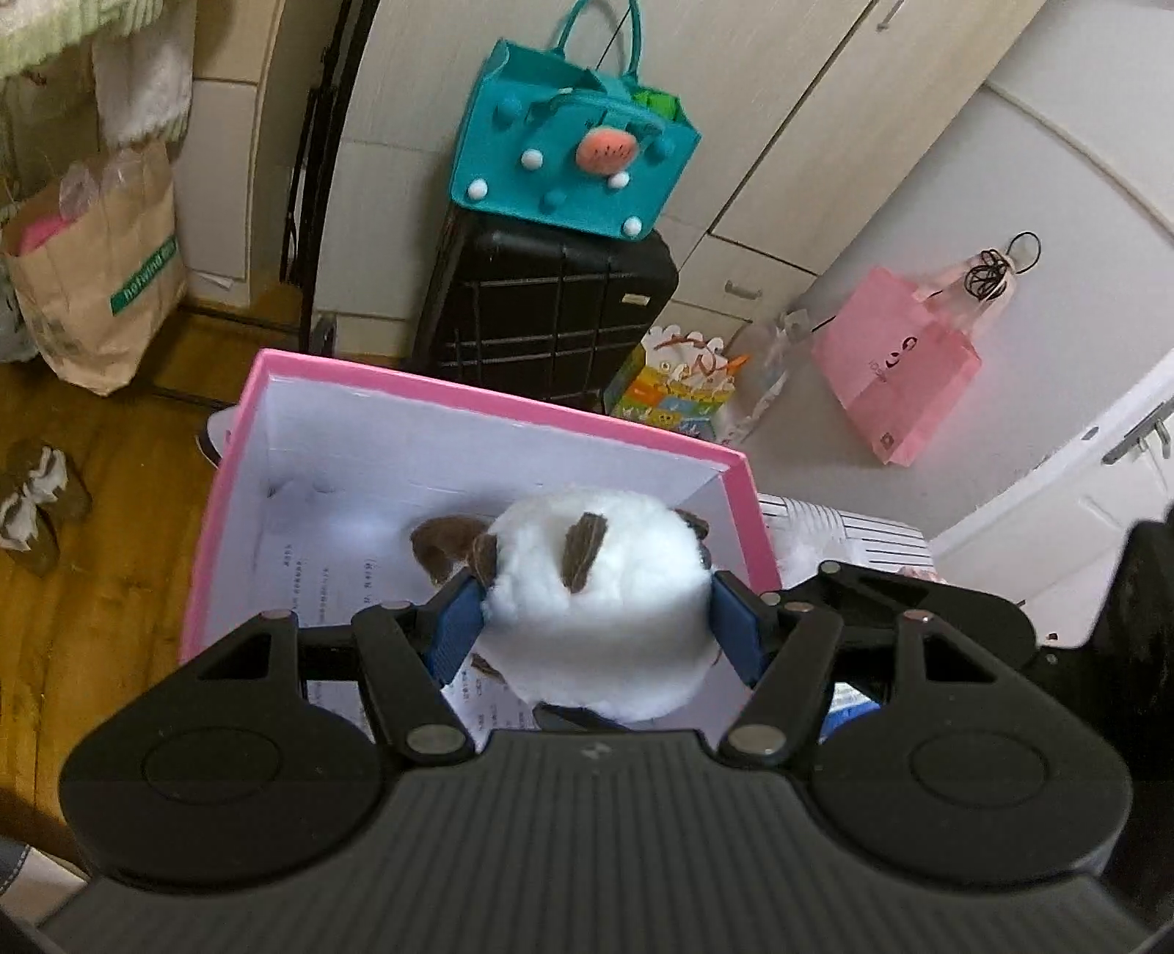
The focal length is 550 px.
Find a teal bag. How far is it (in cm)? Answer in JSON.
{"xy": [564, 144], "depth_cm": 59.7}
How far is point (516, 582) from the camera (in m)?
0.136
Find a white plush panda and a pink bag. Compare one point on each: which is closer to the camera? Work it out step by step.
White plush panda: at (596, 581), depth ≈ 13.3 cm
Pink bag: at (899, 359), depth ≈ 87.3 cm
Comparison: 13.3 < 87.3
Answer: white plush panda
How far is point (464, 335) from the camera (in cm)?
79.1
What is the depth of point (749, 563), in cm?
21.7
